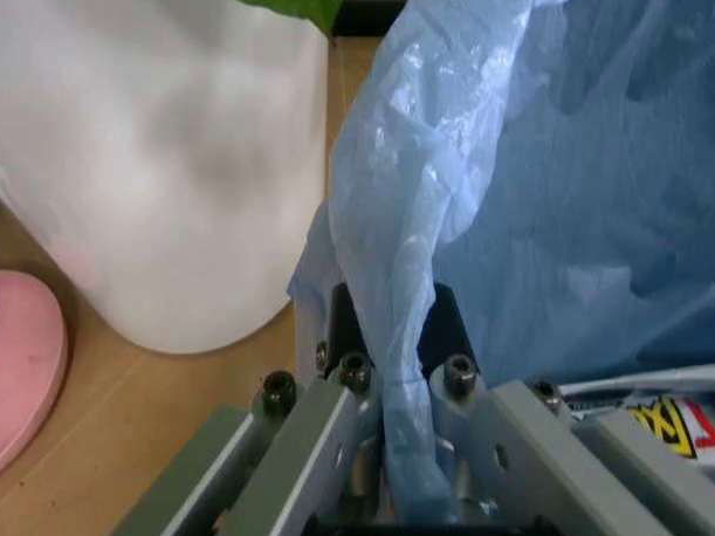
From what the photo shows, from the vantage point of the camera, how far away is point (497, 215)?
0.21 meters

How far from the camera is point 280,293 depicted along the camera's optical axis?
462mm

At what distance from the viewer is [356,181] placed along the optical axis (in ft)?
0.35

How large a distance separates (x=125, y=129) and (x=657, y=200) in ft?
1.02

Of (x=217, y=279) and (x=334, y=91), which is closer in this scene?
(x=217, y=279)

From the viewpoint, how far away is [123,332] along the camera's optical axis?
17.57 inches

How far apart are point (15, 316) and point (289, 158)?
1.244 ft

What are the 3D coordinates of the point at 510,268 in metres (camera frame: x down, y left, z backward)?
(0.000, -0.090, -0.221)

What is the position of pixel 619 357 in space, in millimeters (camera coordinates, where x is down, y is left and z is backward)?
(37, -146, -209)

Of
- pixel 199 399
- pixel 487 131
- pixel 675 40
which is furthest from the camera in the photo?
pixel 199 399

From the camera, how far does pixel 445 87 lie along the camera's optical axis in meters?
0.10

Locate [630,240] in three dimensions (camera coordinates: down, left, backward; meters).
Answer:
(-0.011, -0.145, -0.200)

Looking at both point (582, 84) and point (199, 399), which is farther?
point (199, 399)

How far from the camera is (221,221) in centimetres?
33.5

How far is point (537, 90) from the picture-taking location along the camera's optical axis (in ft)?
0.59

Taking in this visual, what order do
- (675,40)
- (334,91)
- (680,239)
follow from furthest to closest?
(334,91), (680,239), (675,40)

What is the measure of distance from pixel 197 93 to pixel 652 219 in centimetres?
27.3

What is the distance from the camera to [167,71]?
23.3cm

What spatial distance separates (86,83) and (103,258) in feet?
0.49

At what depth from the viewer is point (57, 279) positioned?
1.603 feet

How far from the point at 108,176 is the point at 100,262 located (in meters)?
0.10

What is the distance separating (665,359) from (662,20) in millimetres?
128

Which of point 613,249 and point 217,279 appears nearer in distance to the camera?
point 613,249
